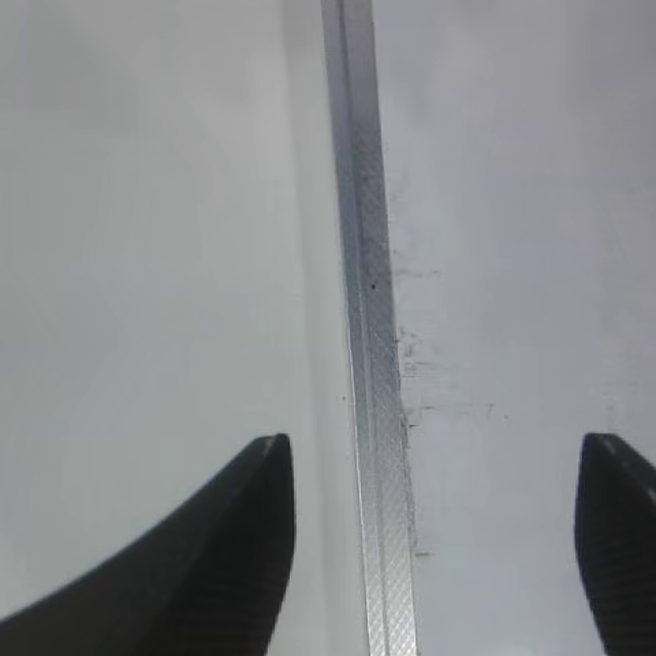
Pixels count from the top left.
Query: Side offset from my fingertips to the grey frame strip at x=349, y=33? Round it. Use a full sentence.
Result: To line the gripper up with the grey frame strip at x=349, y=33, it needs to move 3 cm left.
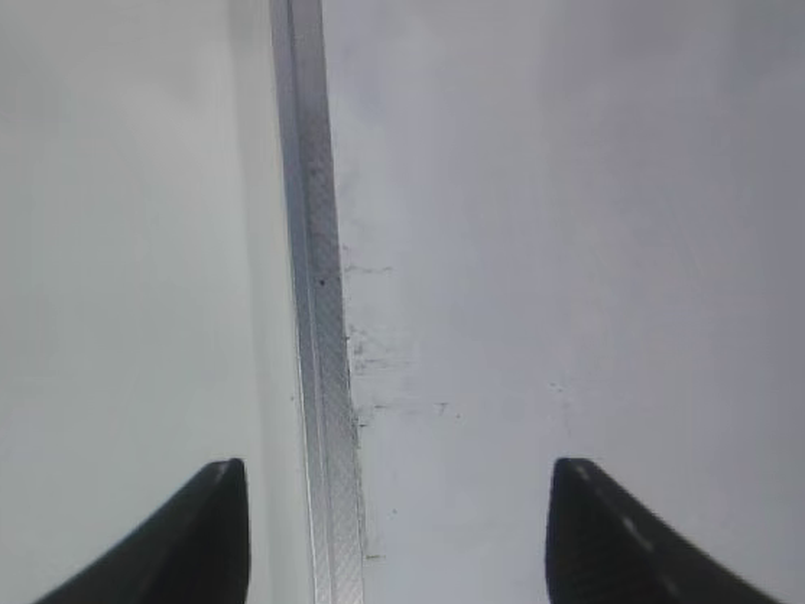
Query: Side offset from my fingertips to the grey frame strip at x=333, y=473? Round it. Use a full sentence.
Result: To line the gripper up with the grey frame strip at x=333, y=473, it needs to move 2 cm left.
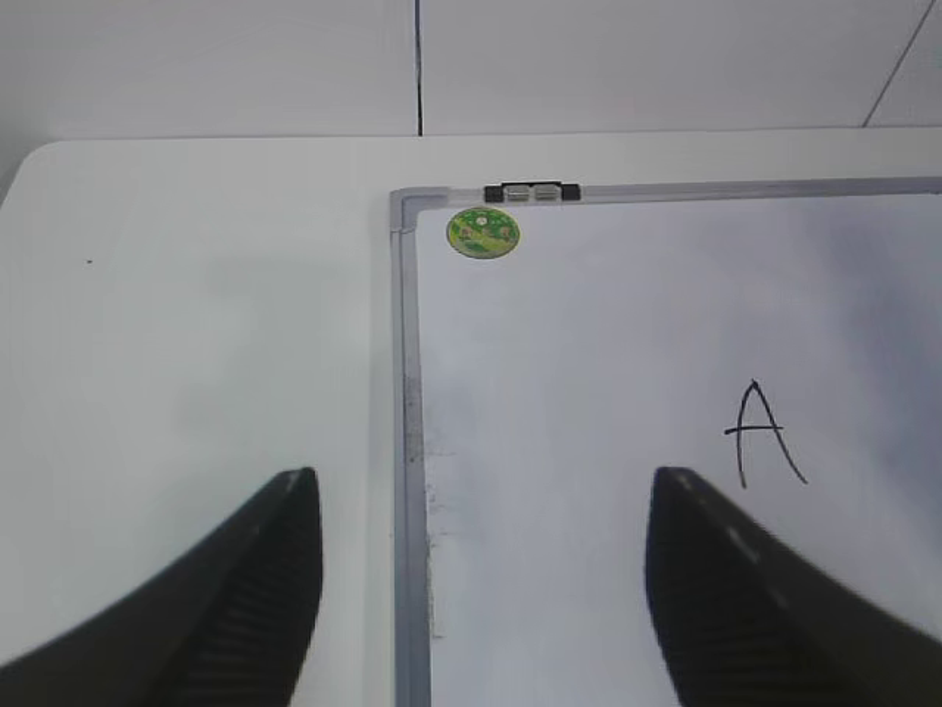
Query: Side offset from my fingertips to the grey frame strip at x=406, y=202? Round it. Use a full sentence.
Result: To line the gripper up with the grey frame strip at x=406, y=202, it needs to move 5 cm left.
